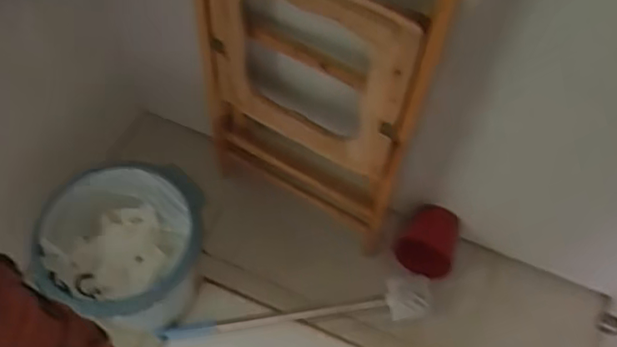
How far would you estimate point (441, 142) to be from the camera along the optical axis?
1107 millimetres

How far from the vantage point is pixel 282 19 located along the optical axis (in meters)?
0.88

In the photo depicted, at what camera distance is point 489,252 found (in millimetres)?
1240

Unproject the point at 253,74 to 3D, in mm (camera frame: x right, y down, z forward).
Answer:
(-99, -176, 1032)

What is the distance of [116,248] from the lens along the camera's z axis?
105.3 centimetres

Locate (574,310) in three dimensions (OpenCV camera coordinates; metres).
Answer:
(0.518, 0.267, 1.129)

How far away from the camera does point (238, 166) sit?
1.24 meters

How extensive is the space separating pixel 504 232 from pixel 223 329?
612 millimetres

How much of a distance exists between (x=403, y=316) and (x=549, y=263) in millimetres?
350

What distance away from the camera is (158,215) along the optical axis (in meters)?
1.09

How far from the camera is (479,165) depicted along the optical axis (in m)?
1.12

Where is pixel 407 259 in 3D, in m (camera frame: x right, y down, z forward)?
(0.201, 0.176, 1.180)

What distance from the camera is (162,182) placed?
39.62 inches

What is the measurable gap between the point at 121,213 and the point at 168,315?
0.25m

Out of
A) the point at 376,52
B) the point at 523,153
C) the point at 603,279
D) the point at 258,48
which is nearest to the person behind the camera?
the point at 376,52

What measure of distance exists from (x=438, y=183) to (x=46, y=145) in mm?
733

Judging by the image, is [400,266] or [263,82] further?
[400,266]

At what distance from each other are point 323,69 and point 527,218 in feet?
1.82

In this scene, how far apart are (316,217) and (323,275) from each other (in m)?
0.14

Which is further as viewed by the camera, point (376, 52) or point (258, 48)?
point (258, 48)

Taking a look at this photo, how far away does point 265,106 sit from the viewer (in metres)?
1.07

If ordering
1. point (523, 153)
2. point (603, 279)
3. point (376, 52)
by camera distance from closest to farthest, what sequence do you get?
1. point (376, 52)
2. point (523, 153)
3. point (603, 279)

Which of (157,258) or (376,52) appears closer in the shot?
(376,52)
